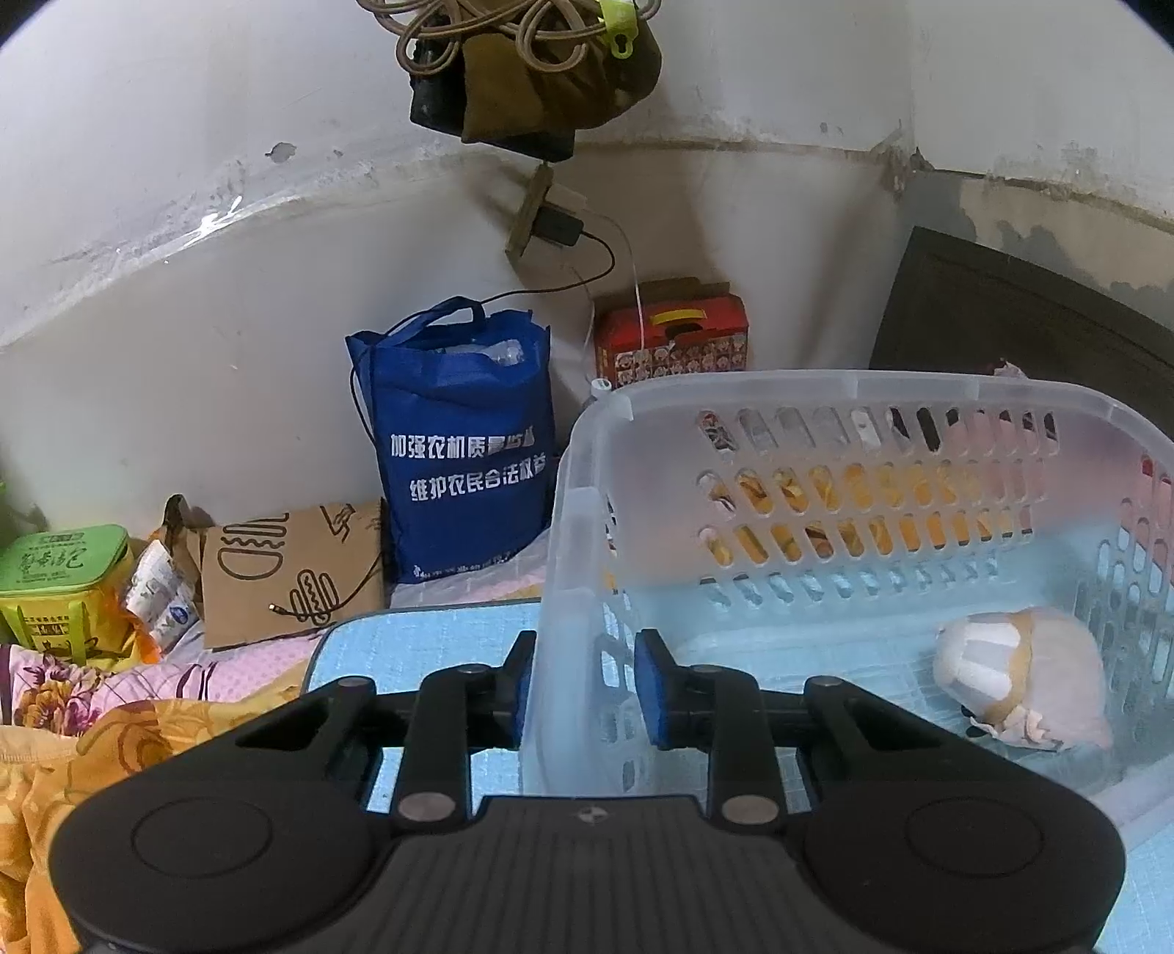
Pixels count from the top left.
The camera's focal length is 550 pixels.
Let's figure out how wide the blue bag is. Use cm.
24.0
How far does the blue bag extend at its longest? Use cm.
37.9
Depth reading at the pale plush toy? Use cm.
15.3
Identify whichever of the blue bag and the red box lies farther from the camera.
red box
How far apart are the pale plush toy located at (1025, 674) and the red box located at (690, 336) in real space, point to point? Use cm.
78.1
